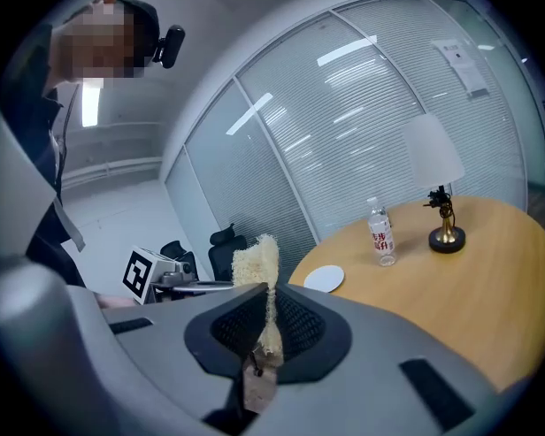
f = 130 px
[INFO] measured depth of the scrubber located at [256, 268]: 4.4 inches
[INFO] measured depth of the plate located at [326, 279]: 17.5 inches
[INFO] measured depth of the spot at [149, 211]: 72.9 inches
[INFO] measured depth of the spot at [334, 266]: 18.9 inches
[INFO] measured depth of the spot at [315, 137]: 32.5 inches
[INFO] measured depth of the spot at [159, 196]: 79.5 inches
